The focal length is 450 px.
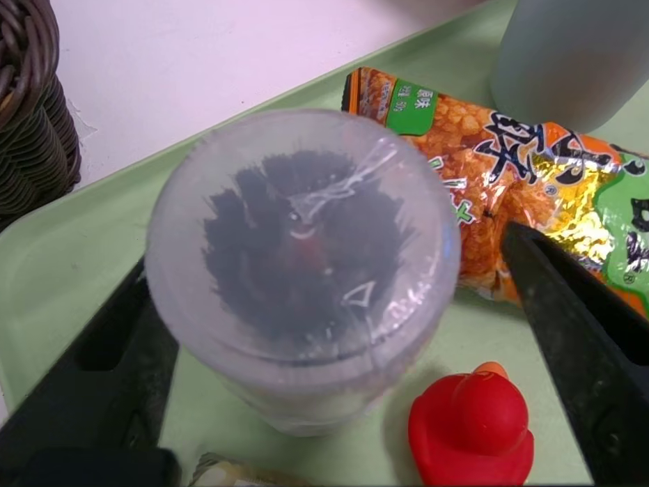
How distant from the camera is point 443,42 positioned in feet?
0.90

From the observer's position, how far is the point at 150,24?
0.943 feet

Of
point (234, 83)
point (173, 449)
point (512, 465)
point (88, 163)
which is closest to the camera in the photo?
point (512, 465)

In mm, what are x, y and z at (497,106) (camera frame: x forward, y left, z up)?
(246, -94, 74)

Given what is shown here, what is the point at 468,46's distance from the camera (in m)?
0.27

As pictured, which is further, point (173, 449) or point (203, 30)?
point (203, 30)

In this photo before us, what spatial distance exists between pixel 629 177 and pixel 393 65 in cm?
14.5

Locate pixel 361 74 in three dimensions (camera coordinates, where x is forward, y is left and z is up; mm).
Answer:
(207, -17, 77)

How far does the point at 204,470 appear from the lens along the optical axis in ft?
0.53

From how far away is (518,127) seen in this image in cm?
17.3

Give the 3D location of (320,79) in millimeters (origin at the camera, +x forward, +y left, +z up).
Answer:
(252, 2, 91)

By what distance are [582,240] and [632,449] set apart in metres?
0.11

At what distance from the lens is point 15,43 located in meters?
0.14

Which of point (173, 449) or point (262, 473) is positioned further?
point (173, 449)

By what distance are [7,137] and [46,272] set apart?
89mm

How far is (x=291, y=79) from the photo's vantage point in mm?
266

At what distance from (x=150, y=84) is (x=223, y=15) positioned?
7.0 centimetres

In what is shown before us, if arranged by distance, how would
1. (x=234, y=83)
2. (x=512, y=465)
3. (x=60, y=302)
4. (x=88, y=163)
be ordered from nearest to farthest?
(x=512, y=465) → (x=60, y=302) → (x=88, y=163) → (x=234, y=83)

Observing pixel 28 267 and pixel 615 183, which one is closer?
pixel 615 183

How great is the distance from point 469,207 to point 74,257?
0.605ft

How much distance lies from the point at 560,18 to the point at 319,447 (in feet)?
0.65

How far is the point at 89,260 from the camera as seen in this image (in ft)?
0.71

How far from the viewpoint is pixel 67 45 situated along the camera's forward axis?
281mm
